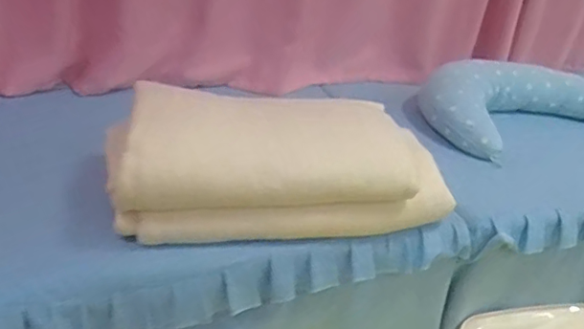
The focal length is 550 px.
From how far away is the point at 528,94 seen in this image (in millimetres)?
2062

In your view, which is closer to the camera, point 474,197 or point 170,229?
point 170,229

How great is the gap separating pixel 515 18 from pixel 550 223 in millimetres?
1271

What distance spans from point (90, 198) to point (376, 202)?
614 mm

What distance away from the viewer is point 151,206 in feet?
3.412

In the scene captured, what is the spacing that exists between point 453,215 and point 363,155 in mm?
348

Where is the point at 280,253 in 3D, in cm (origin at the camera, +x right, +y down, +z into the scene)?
(-2.5, 18.4, 112.7)

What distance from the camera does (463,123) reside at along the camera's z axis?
1.655m

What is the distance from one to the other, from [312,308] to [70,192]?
1.940 feet

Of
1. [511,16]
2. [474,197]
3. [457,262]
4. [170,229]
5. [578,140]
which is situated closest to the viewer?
[170,229]

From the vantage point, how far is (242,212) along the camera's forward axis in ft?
3.558

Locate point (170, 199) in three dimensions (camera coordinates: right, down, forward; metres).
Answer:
(-0.231, 0.067, 1.045)

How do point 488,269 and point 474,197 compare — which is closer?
point 488,269

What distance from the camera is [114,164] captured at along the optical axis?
3.266ft

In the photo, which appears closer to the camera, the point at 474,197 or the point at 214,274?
the point at 214,274

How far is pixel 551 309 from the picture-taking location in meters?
1.641

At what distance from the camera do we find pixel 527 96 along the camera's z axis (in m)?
2.064

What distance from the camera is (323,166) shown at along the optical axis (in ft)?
3.625

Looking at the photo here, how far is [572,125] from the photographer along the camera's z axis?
2.097 m

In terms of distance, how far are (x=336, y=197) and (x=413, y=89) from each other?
1271mm

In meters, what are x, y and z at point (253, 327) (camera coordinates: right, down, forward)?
(-0.082, 0.343, 1.153)

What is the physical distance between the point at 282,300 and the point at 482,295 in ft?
2.110

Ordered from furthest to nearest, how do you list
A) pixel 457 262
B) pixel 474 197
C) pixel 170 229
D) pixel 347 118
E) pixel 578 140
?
pixel 578 140 > pixel 474 197 > pixel 457 262 > pixel 347 118 > pixel 170 229
